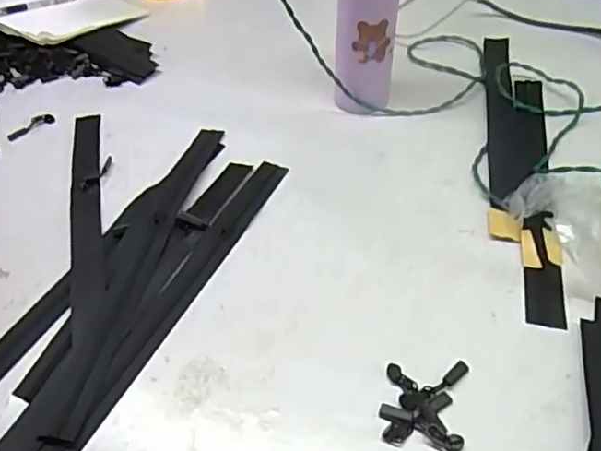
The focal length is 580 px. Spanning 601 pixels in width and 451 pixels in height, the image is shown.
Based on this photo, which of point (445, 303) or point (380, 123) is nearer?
point (445, 303)

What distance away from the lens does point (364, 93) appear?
0.652m

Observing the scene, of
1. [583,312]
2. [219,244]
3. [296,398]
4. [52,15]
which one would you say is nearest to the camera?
[296,398]

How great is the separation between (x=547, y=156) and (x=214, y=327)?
0.388 m

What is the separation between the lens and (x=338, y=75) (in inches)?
25.70

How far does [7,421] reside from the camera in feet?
1.406

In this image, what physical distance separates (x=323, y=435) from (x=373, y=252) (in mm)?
182

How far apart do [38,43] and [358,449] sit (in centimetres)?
64.6

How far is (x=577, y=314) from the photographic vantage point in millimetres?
488

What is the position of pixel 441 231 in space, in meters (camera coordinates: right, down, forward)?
(0.131, 0.005, 0.554)

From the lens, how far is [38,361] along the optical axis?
460mm

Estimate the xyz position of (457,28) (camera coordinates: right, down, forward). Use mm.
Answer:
(207, -262, 788)

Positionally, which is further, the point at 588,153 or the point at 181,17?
the point at 181,17

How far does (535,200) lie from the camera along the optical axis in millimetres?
528

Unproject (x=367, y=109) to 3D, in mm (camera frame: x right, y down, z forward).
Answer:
(75, -132, 669)

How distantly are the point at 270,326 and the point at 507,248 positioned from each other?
225mm

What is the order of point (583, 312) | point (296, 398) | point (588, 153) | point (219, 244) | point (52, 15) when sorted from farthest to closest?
1. point (52, 15)
2. point (588, 153)
3. point (219, 244)
4. point (583, 312)
5. point (296, 398)

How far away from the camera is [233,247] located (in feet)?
1.770

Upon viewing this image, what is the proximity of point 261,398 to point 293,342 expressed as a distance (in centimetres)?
5.5

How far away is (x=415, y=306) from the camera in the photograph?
49.5 centimetres

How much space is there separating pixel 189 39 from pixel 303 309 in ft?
1.593

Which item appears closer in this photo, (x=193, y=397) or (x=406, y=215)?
(x=193, y=397)

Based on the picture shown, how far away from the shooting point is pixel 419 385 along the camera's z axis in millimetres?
442
